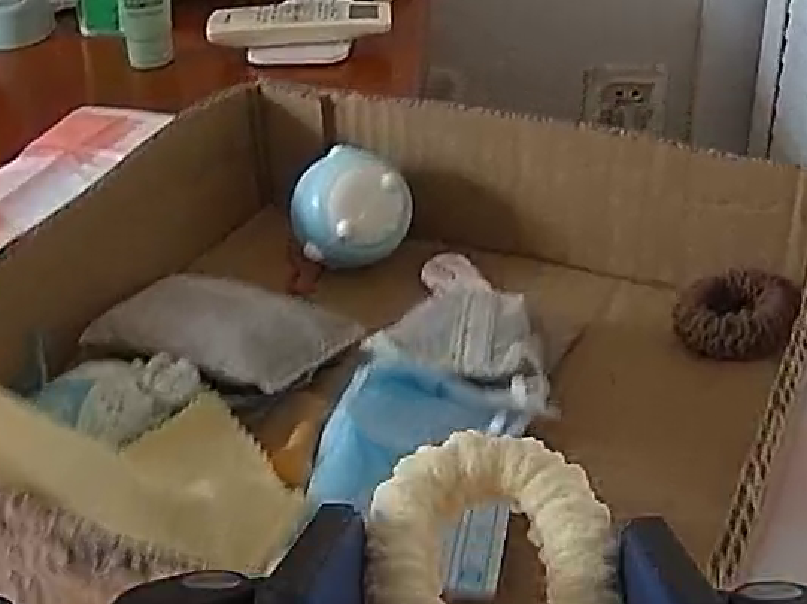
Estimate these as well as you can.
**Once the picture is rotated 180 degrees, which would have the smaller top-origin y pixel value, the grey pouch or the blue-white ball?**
The grey pouch.

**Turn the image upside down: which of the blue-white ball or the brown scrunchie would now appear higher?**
The brown scrunchie.

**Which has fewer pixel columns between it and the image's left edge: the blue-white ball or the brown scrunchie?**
The blue-white ball.

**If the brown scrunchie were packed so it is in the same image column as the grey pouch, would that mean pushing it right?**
No.

